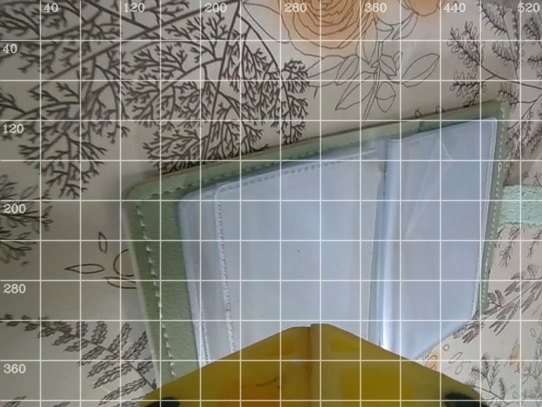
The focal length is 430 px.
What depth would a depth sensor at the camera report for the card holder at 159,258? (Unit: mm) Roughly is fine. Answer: 106 millimetres
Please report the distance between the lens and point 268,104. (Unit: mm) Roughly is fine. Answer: 113 millimetres
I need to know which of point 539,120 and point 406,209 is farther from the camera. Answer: Point 539,120
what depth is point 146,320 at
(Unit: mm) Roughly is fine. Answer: 110 millimetres
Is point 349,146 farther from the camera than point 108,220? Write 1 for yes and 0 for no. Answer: 1
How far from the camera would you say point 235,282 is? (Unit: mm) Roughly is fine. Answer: 115 millimetres
